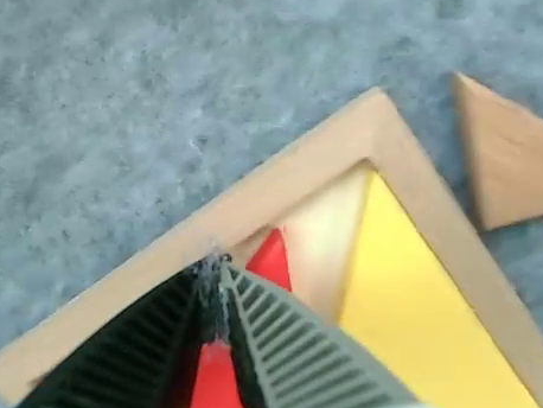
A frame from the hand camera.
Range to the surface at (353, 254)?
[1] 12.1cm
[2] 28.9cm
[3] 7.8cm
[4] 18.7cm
1

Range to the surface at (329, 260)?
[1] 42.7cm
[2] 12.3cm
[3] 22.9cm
2

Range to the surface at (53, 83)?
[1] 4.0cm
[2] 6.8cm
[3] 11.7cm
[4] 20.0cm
3

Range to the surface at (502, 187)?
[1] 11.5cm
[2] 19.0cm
1

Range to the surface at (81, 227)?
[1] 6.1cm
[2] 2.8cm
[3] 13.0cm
3

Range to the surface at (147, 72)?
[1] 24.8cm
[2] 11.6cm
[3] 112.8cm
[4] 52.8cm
2

